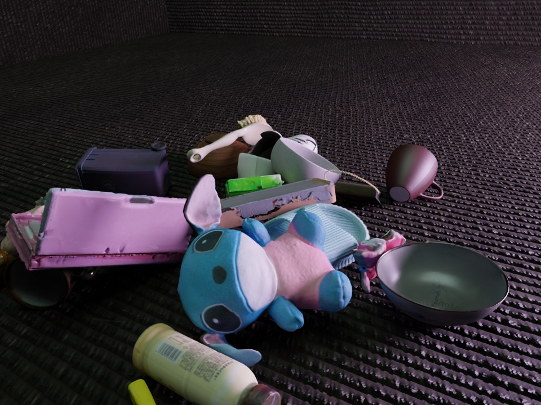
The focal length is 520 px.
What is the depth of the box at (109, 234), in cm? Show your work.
Edges: (6, 231), (187, 222)
Real size ≈ 24.4 cm
Size in the image = √((187 − 6)² + (231 − 222)²) = 181 px
Distance = focal length × real size ÷ size in the image = 520 × 24.4 ÷ 181 = 70.1 cm
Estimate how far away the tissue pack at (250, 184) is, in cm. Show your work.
Edges: (225, 188), (281, 177)
Real size ≈ 10.0 cm
Size in the image = √((281 − 225)² + (188 − 177)²) = 57 px
Distance = focal length × real size ÷ size in the image = 520 × 10.0 ÷ 57 = 91.2 cm
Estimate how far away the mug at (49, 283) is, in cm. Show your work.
Edges: (7, 266), (93, 276)
Real size ≈ 11.7 cm
Size in the image = √((93 − 7)² + (276 − 266)²) = 87 px
Distance = focal length × real size ÷ size in the image = 520 × 11.7 ÷ 87 = 69.9 cm
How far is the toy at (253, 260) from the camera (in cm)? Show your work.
Edges: (211, 176), (211, 348)
Real size ≈ 20.3 cm
Size in the image = 348 − 176 = 172 px
Distance = focal length × real size ÷ size in the image = 520 × 20.3 ÷ 172 = 61.4 cm
